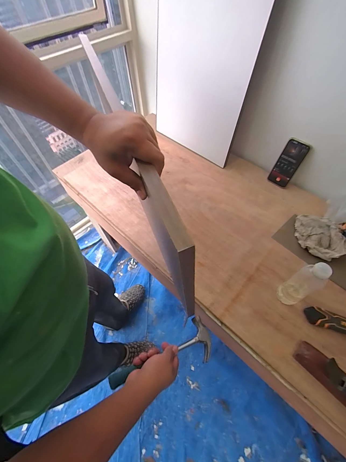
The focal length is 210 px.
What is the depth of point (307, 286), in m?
0.48
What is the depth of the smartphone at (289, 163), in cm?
77.0
